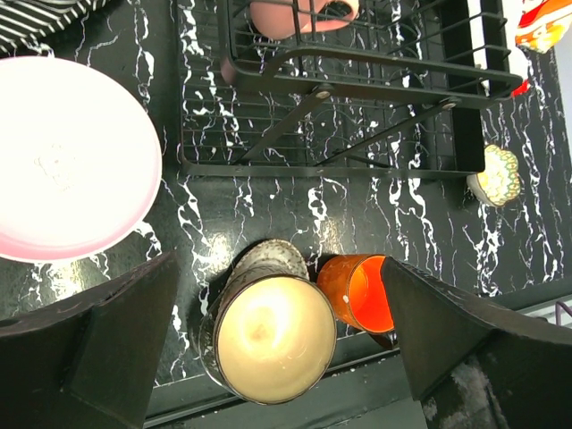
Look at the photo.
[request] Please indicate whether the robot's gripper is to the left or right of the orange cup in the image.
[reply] left
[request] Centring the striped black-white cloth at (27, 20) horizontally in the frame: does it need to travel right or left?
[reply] right
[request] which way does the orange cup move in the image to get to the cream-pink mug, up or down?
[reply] up
